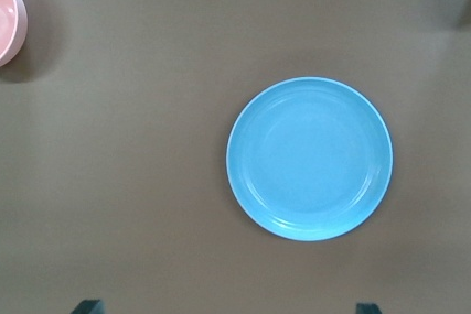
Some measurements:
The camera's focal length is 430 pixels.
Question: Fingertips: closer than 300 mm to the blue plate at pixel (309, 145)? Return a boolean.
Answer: false

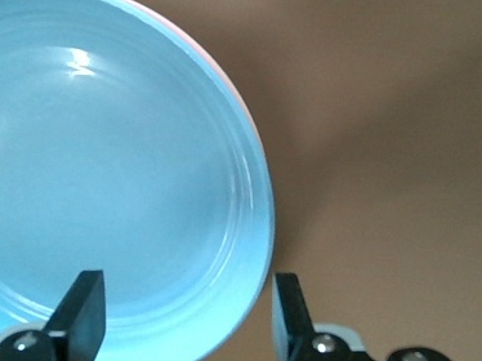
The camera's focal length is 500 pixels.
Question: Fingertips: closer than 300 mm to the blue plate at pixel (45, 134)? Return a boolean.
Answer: true

